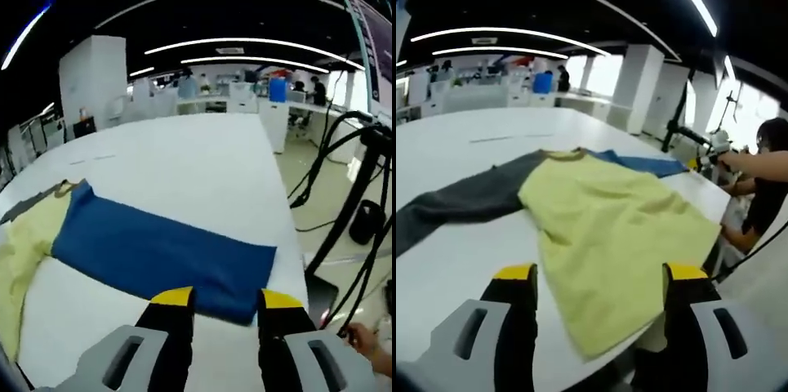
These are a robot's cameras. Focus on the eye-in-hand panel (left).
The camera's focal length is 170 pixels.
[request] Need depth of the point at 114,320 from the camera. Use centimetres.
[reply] The depth is 12.0 cm.
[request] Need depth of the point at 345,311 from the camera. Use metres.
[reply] Roughly 0.490 m from the viewpoint.
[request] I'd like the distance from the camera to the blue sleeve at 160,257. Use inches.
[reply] I'd say 7.0 in.
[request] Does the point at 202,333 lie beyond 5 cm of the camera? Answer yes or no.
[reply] yes
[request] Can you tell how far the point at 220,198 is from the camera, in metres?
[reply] The point at 220,198 sits about 0.255 m away.
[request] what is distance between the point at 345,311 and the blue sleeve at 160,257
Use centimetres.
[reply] My estimate is 101.2 cm.
